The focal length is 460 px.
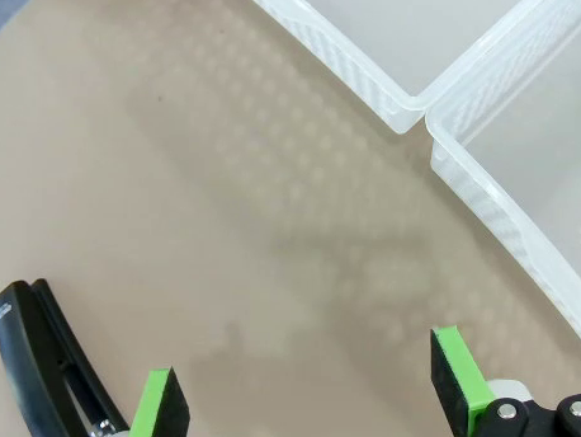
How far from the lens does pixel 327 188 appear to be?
0.249 metres

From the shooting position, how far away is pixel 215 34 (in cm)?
27.1

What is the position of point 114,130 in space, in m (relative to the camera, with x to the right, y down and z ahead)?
(-0.111, -0.056, 0.273)

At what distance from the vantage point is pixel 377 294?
238mm

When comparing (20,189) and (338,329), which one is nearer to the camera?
(338,329)

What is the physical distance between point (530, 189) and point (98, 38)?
0.292 metres

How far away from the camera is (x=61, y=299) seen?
10.44 inches

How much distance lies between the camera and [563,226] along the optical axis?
22.5 centimetres

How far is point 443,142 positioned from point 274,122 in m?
0.114

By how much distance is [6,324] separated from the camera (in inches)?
8.85

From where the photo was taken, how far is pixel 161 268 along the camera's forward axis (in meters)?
0.257

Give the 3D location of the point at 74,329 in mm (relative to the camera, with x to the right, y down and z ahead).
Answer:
(-136, 69, 262)

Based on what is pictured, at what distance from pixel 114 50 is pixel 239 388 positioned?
0.229 meters

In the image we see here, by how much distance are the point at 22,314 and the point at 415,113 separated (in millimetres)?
230

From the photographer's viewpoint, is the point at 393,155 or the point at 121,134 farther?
the point at 121,134

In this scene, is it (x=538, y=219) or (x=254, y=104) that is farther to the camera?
(x=254, y=104)

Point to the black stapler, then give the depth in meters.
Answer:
(38, 358), 0.219 meters

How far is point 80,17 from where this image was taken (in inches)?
11.39
